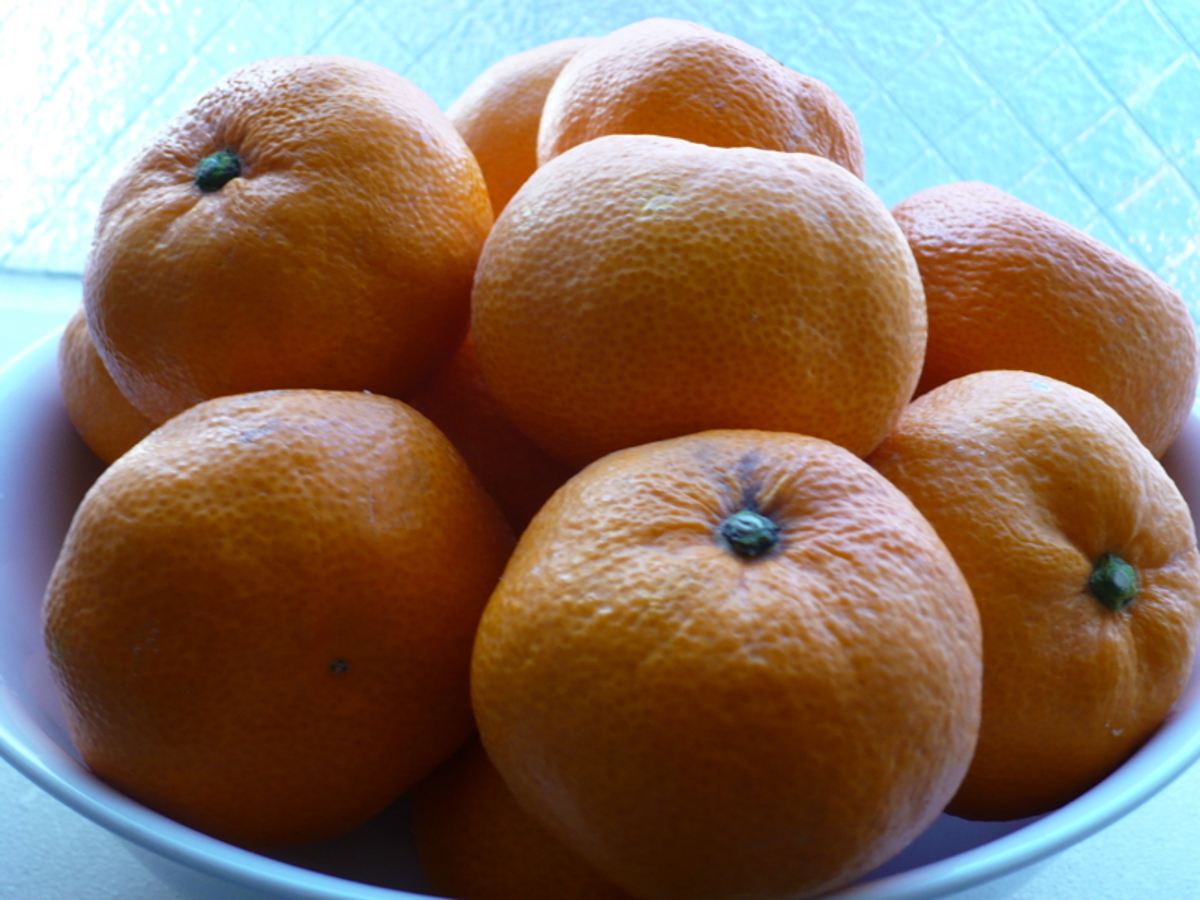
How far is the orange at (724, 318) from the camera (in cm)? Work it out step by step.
Edges: (473, 303), (926, 303)
Physical span ≈ 7.2 cm
Apparent span = 926 − 473 = 453 px
Focal length ≈ 1730 px
Distance from the camera = focal length × physical span ÷ apparent span = 1730 × 7.2 ÷ 453 = 27.5 cm
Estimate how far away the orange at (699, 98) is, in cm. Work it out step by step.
Edges: (540, 118), (859, 131)
Physical span ≈ 6.3 cm
Apparent span = √((859 − 540)² + (131 − 118)²) = 319 px
Distance from the camera = focal length × physical span ÷ apparent span = 1730 × 6.3 ÷ 319 = 34.2 cm
